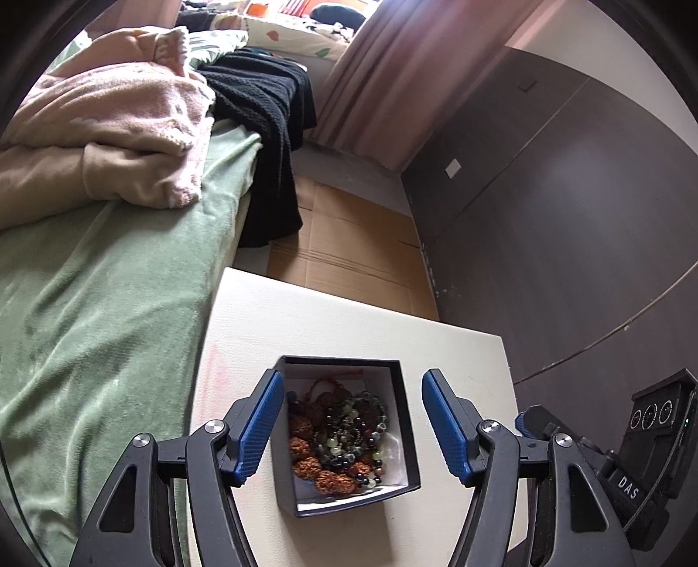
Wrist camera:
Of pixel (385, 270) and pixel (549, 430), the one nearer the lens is pixel (549, 430).
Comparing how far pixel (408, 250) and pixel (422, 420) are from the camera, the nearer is pixel (422, 420).
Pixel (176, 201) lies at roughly 24.2 cm from the camera.
